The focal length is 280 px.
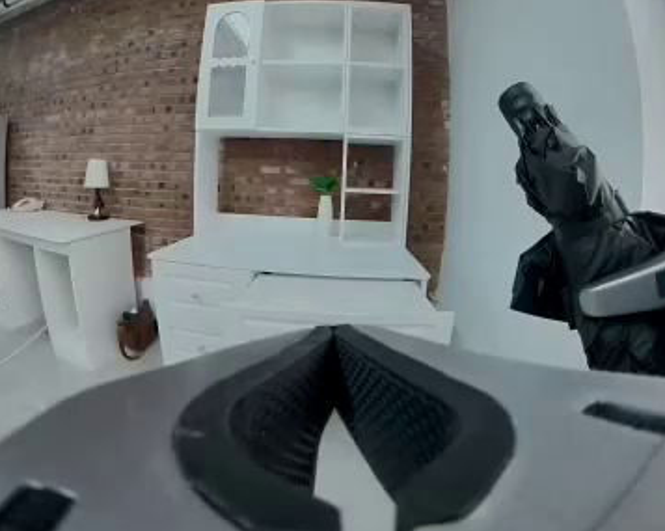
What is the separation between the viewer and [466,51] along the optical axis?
1104mm

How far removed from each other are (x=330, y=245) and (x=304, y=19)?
1.19 meters

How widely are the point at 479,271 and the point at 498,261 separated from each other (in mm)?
151

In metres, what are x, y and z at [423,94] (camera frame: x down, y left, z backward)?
(-0.957, -0.539, -1.368)

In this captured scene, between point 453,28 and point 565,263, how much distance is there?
171.3cm

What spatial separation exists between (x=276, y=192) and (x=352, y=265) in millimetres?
740

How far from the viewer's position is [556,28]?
0.56 metres

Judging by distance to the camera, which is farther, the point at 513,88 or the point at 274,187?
the point at 274,187

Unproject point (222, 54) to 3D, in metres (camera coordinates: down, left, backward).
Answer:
(-0.964, 0.531, -1.024)

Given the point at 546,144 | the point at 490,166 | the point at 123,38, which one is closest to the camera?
the point at 546,144

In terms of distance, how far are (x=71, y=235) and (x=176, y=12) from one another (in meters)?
1.52

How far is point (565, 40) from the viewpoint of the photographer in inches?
21.30

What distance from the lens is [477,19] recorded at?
3.092 feet

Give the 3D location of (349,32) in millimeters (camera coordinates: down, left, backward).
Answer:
(-1056, -84, -1004)

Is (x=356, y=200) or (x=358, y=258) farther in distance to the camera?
(x=356, y=200)

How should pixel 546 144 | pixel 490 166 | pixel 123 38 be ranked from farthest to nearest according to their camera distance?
pixel 123 38, pixel 490 166, pixel 546 144

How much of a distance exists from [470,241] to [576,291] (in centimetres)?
122.1

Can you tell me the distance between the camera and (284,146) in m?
1.46

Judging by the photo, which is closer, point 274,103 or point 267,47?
point 267,47

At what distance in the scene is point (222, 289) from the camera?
100.6 cm

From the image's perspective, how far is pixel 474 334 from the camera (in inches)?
51.21

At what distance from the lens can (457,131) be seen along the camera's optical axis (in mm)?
1343

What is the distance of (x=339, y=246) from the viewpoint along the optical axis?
128.1 cm
